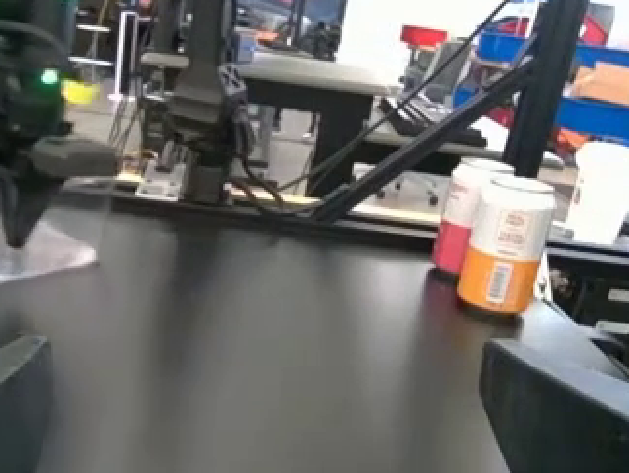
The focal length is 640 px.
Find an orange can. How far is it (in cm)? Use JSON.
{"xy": [504, 251], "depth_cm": 61.2}
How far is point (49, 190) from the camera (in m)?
0.484
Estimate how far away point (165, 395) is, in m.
0.424
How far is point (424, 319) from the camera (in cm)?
60.4
